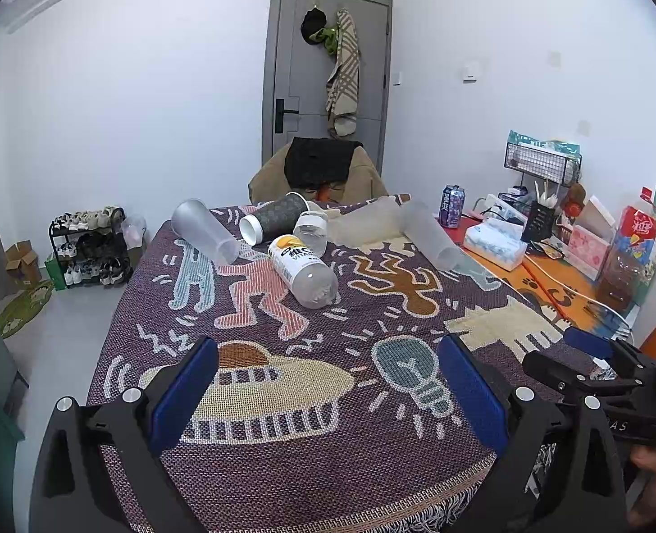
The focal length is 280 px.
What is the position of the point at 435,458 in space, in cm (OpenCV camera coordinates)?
(9.9, 17.9, 19.7)

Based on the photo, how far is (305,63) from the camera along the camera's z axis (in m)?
1.484

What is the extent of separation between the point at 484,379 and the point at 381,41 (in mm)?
2241

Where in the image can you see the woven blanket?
(282, 443)

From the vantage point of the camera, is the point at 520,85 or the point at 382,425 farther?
the point at 520,85

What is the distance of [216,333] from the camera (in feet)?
1.078

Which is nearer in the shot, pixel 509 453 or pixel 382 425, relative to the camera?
pixel 509 453

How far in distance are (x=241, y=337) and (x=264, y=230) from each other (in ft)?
0.846

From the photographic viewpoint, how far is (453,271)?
19.76 inches

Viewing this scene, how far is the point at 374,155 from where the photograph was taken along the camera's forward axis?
196.5cm

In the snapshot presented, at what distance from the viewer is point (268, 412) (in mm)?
240

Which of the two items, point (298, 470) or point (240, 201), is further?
point (240, 201)

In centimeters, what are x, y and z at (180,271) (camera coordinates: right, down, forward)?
(-25.9, 1.0, 44.1)

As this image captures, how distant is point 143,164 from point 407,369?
195.0cm

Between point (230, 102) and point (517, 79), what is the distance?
5.353ft

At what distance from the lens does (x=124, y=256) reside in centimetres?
155.6

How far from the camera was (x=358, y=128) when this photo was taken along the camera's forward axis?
1825 mm

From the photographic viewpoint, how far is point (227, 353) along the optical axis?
0.300 metres
